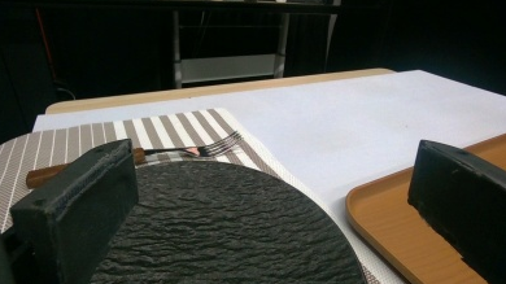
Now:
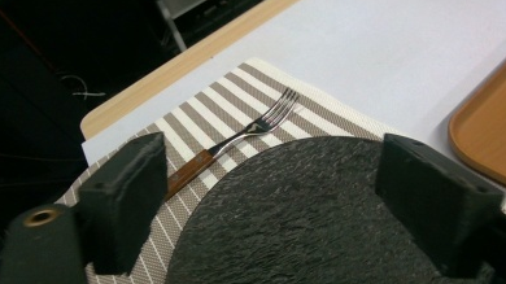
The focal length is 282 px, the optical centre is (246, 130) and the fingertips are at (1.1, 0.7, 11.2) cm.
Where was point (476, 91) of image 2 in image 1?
[381, 179]
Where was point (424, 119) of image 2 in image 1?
[335, 190]
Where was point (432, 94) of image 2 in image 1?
[349, 175]
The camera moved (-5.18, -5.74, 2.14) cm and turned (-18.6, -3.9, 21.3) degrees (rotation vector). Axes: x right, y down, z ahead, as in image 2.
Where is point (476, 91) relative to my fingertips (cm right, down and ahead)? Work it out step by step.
Same point in image 1: (381, 179)
Lens distortion: small
Without the rotation = (381, 179) rotated by (18.6, 3.9, -21.3) degrees = (401, 29)
Parallax in x = 401 - 476 = -75 px
Pixels from centre = 401 - 246 = 155 px
Depth = (focal length * move right - pixels from centre * move ahead) / parallax = (282 * (-5.18) - 155 * 2.14) / (-75) = (-1460.76 - 331.7) / (-75) = -1792.46 / (-75) = 23.9 cm
Right of the camera ~ 19.8 cm
Down from the camera ~ -3.4 cm
Offset = (right, down, depth) - fingertips = (19.8, -3.4, 23.9) - (1.1, 0.7, 11.2) = (18.7, -4.1, 12.7) cm
Between the fingers? no
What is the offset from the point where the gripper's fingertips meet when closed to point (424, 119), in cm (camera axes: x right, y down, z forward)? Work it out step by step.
Same point in image 1: (335, 190)
Lens distortion: small
Without the rotation = (335, 190) rotated by (18.6, 3.9, -21.3) degrees = (356, 59)
Parallax in x = 356 - 424 = -68 px
Pixels from centre = 356 - 246 = 110 px
Depth = (focal length * move right - pixels from centre * move ahead) / parallax = (282 * (-5.18) - 110 * 2.14) / (-68) = (-1460.76 - 235.4) / (-68) = -1696.16 / (-68) = 24.9 cm
Right of the camera ~ 15.9 cm
Down from the camera ~ -0.9 cm
Offset = (right, down, depth) - fingertips = (15.9, -0.9, 24.9) - (1.1, 0.7, 11.2) = (14.8, -1.6, 13.7) cm
Between the fingers? no
